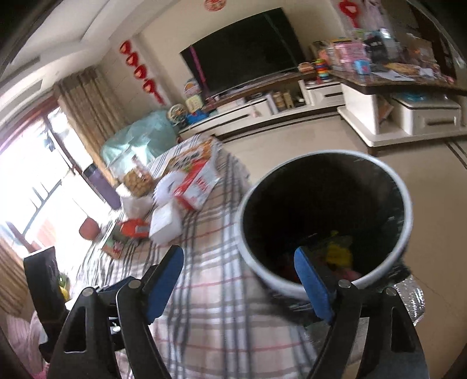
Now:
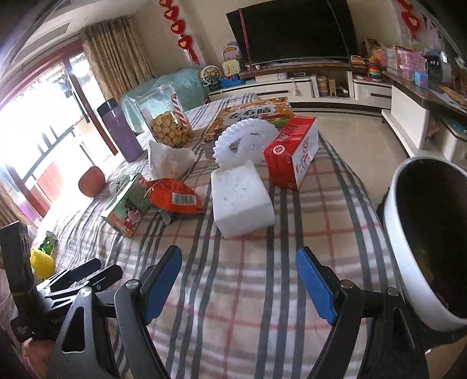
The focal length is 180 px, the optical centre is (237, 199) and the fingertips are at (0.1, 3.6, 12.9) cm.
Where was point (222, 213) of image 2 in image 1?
[152, 232]
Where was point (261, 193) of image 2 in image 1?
[169, 218]
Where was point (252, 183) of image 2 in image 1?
[168, 213]
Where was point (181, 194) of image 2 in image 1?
[140, 226]
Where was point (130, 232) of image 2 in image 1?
[118, 255]
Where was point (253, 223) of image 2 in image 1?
[169, 235]
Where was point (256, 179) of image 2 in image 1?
[170, 210]
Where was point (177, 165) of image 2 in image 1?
[139, 209]
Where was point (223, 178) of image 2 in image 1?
[158, 213]
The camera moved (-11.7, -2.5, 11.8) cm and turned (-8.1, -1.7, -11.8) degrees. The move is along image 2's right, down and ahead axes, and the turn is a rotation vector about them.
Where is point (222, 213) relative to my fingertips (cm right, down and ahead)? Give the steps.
In image 1: (152, 232)
Lens distortion: too large to triangulate
Estimated depth ≈ 14.6 cm
Right of the camera = (x − centre x) × depth / focal length = (222 − 237) × 14.6 / 180 = -1.2 cm
Down from the camera = (y − centre y) × depth / focal length = (213 − 199) × 14.6 / 180 = 1.1 cm
From the fingertips = (right, down, depth) − fingertips = (-1.2, 1.1, 14.6) − (0.1, 3.6, 12.9) = (-1.3, -2.5, 1.7) cm
Would the fingertips close on that exact spot? no
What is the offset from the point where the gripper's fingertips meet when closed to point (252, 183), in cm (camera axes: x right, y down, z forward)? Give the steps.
In image 1: (168, 213)
Lens distortion: too large to triangulate
Estimated depth ≈ 16.0 cm
Right of the camera = (x − centre x) × depth / focal length = (252 − 237) × 16.0 / 180 = 1.3 cm
Down from the camera = (y − centre y) × depth / focal length = (183 − 199) × 16.0 / 180 = -1.4 cm
From the fingertips = (right, down, depth) − fingertips = (1.3, -1.4, 16.0) − (0.1, 3.6, 12.9) = (1.2, -5.0, 3.1) cm
Would the fingertips close on that exact spot? no
